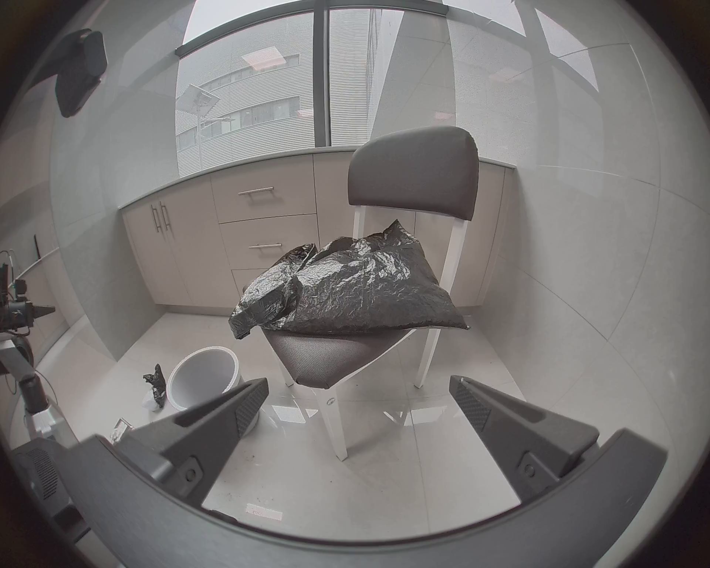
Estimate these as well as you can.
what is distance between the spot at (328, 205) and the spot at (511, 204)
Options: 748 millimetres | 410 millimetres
748 millimetres
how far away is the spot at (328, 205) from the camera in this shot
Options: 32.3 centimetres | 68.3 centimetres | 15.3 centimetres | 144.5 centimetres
68.3 centimetres
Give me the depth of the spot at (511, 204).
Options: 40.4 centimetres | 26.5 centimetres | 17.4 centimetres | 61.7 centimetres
61.7 centimetres
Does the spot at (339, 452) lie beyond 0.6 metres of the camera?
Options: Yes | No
No
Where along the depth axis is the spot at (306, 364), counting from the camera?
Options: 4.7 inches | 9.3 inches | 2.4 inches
9.3 inches
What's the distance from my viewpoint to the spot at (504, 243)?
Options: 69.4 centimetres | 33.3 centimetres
69.4 centimetres
